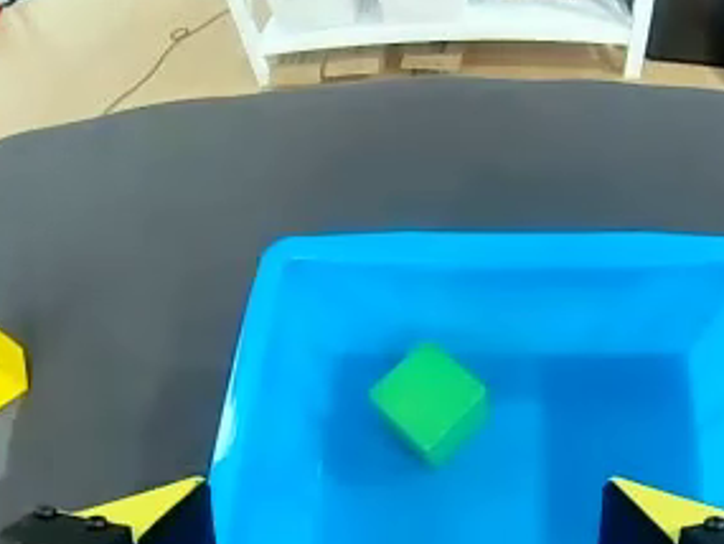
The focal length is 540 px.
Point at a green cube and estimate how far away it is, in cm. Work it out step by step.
Location: (428, 395)
Edge pixels: (400, 433), (464, 368)
Size in the image = √((464 − 400)² + (433 − 368)²) = 91 px
Real size ≈ 3.2 cm
Distance = focal length × real size / size in the image = 540 × 3.2 / 91 = 19.0 cm
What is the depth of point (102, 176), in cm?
31.2
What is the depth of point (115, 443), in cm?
21.6
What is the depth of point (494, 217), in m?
0.26
